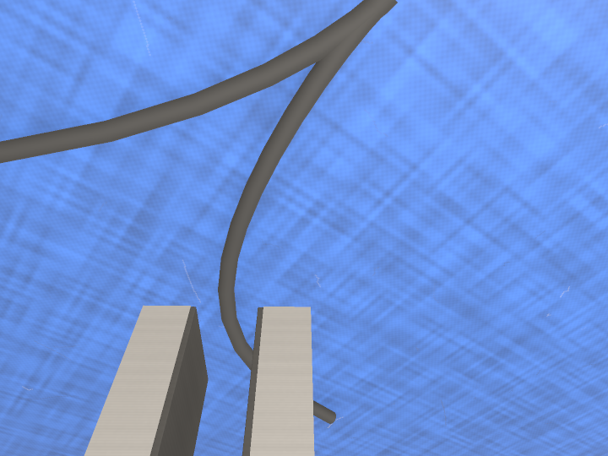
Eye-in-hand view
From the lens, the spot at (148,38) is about 0.094 m away.
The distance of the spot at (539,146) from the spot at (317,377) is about 0.105 m.
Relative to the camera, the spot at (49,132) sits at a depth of 0.103 m.
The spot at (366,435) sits 0.190 m from the camera.
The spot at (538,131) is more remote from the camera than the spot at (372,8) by 0.022 m.
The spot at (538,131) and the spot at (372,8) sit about 0.052 m from each other.
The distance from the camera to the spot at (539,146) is 0.112 m.
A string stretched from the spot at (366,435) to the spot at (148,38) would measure 0.168 m.
